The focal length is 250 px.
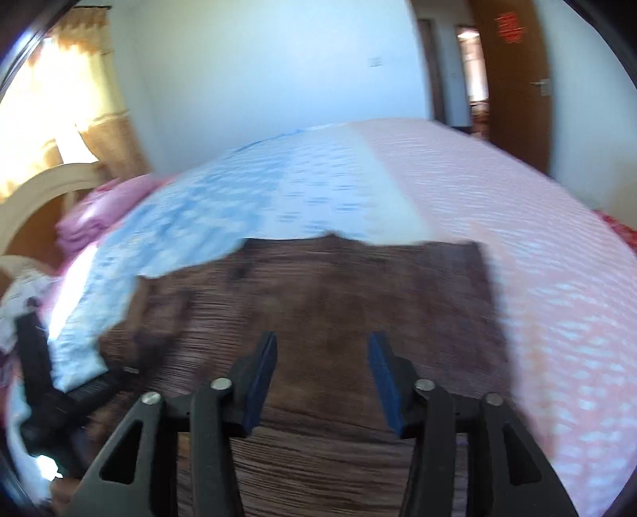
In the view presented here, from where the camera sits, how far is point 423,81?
1484 millimetres

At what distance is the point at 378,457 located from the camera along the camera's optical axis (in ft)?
0.37

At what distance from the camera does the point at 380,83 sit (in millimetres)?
1543

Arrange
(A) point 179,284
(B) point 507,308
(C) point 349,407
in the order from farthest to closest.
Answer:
(A) point 179,284 → (B) point 507,308 → (C) point 349,407

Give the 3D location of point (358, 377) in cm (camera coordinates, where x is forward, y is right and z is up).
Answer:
(15.6, 2.5, -7.1)

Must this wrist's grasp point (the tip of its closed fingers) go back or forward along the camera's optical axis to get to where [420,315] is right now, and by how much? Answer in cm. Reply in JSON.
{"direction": "forward", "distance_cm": 4.8}

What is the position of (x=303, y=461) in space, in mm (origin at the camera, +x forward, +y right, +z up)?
(120, -11, -118)

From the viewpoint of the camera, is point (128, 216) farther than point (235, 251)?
Yes

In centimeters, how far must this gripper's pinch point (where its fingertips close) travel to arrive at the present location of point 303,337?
6.4

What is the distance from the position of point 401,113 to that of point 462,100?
7.230 ft

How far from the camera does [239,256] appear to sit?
29.5 centimetres

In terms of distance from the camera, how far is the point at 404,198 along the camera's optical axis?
0.34 meters

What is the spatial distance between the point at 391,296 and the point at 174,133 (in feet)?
8.29

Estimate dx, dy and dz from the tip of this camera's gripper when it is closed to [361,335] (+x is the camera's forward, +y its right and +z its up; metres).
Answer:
(0.052, 0.029, -0.010)

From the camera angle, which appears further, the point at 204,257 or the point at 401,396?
the point at 204,257

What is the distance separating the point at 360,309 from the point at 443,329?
70 millimetres

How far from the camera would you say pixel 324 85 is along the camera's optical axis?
5.187ft

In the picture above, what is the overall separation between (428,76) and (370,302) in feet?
7.76

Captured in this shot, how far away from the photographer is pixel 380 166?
45.7 cm

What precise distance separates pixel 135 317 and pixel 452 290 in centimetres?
38.4

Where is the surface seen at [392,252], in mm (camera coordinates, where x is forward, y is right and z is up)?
(242, 73, 22)

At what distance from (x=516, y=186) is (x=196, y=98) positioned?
7.856 ft

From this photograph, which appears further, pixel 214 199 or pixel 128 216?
pixel 128 216

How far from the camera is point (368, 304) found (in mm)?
200

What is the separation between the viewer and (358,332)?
0.603 feet

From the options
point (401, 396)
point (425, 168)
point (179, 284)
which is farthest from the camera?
point (425, 168)

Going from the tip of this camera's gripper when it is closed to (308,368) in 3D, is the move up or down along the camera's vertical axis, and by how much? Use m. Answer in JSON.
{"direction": "down", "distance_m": 0.033}
